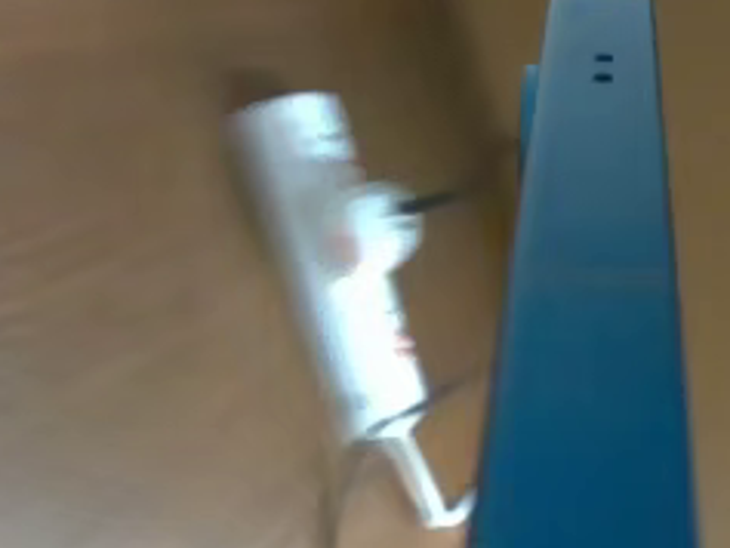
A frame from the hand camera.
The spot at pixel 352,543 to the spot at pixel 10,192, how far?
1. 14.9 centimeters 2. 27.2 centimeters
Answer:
2
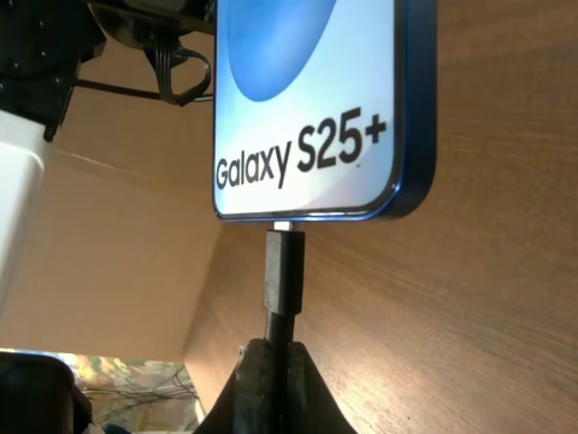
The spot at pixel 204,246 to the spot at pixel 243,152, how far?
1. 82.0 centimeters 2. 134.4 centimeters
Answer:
1
